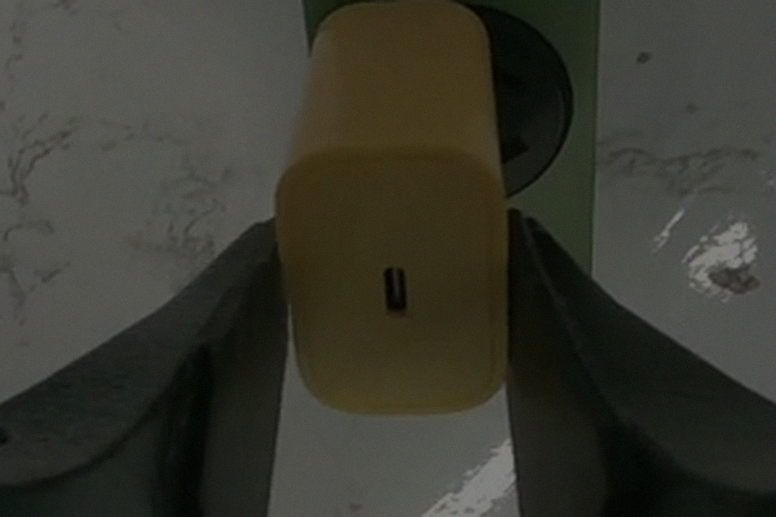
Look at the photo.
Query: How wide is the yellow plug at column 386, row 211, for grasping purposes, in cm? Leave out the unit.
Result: 2.8
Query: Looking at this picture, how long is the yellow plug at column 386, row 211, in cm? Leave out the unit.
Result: 5.7
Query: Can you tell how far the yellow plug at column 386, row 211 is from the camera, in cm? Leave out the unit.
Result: 12.4
